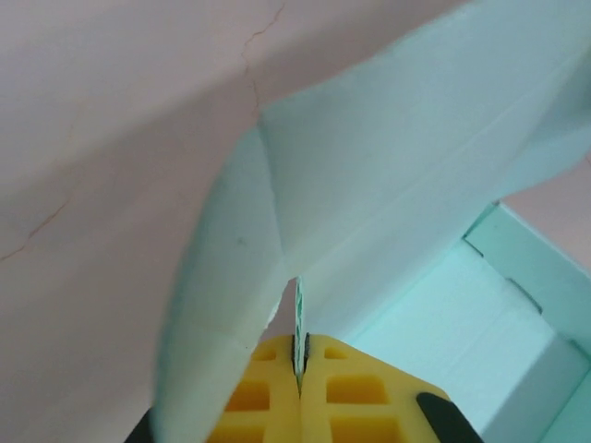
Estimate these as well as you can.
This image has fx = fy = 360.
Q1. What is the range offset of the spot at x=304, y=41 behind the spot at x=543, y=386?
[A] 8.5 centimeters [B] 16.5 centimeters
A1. [A]

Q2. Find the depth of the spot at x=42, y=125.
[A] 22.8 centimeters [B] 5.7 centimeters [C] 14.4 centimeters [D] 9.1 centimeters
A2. [A]

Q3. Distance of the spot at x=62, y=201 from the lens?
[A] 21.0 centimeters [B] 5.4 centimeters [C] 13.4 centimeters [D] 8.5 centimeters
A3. [A]

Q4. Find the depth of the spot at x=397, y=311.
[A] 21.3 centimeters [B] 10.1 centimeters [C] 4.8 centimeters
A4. [A]

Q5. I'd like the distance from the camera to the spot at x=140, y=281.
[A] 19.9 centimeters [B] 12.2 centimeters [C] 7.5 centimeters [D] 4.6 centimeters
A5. [A]

